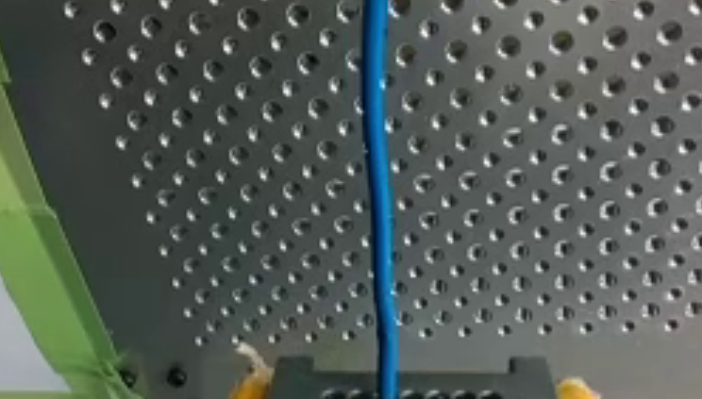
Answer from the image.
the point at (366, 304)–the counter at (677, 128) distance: 16.8 centimeters
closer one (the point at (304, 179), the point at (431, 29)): the point at (431, 29)
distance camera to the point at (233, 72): 34.9 centimeters
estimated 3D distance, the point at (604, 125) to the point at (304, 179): 13.0 centimeters
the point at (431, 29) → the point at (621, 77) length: 7.4 centimeters
